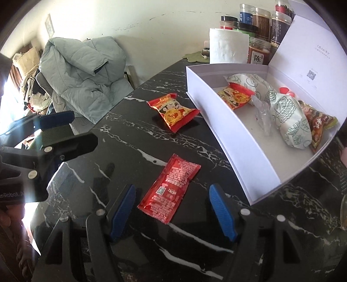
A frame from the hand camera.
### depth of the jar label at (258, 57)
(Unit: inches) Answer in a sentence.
The jar label at (258, 57) has a depth from the camera of 8.7 inches.

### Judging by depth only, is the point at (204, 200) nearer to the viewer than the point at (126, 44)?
Yes

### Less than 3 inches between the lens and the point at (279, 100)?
No

